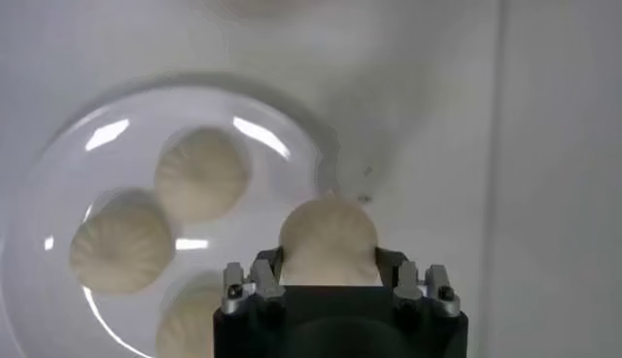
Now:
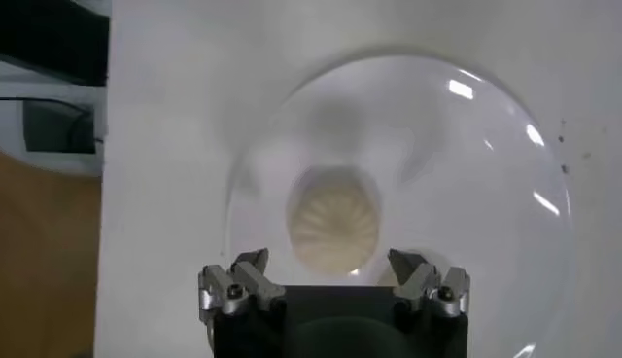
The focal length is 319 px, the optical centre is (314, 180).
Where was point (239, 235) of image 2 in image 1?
[21, 257]
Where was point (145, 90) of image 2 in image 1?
out of view
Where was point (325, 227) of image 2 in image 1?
[104, 258]
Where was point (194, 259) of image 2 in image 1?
out of view
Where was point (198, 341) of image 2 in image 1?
out of view
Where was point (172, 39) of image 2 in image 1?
out of view
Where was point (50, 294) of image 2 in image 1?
out of view
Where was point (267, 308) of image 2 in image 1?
on the gripper
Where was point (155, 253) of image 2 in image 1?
out of view
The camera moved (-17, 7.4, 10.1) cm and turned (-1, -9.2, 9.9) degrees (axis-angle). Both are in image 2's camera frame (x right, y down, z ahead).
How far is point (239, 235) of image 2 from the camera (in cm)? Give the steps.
Match in image 1: (21, 257)
Lens distortion: small
Corrected for the turn = (21, 257) rotated by (1, 9.2, -9.9) degrees = (119, 282)
Disparity in x = 119 - 239 = -120 px
Pixels from centre = 119 - 314 = -195 px
Depth = (focal length · move right - pixels from centre · move ahead) / disparity = (319 · (-17) - (-195) · 10.1) / (-120) = (-5423 - (-1969.5)) / (-120) = -3453.5 / (-120) = 28.8 cm
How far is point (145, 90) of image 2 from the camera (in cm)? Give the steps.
Match in image 1: out of view, so can't triangulate
Depth by eye ≈ 28.9 cm
